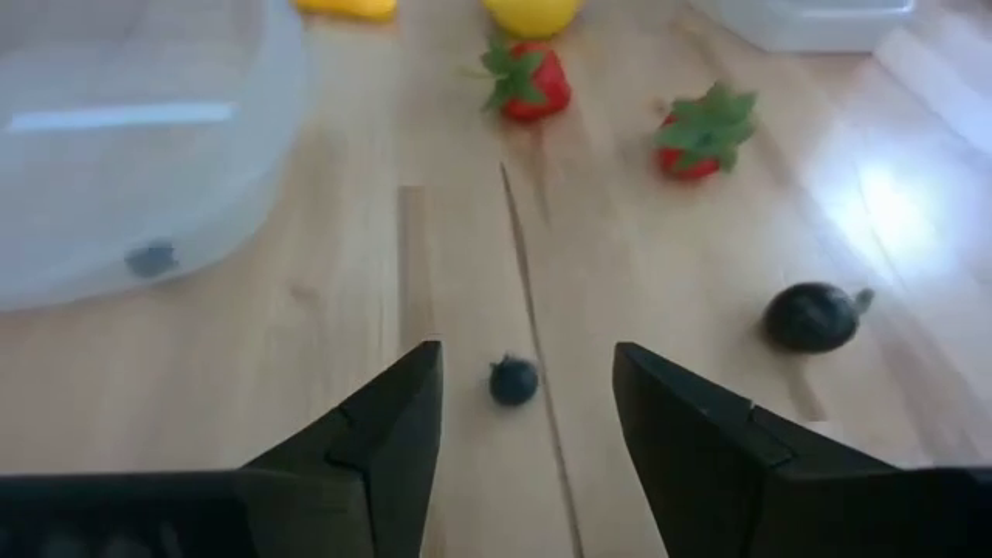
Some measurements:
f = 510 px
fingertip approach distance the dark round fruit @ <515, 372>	4 cm.
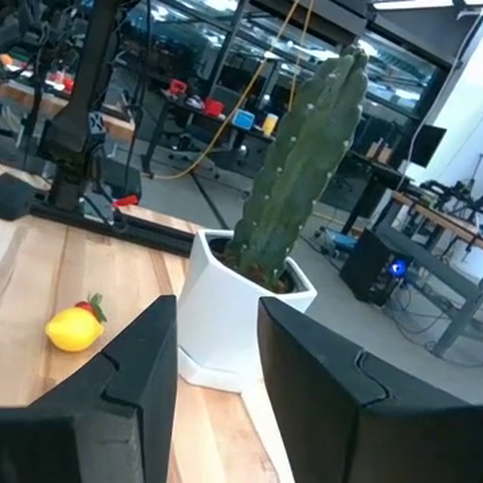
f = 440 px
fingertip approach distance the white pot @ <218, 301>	30 cm.
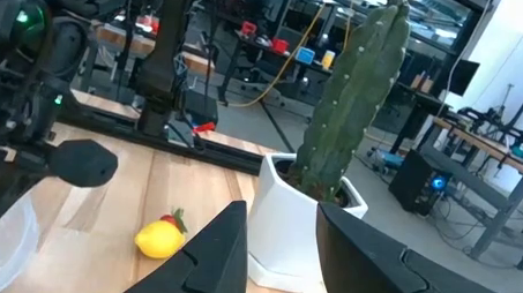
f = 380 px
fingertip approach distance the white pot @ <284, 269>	29 cm.
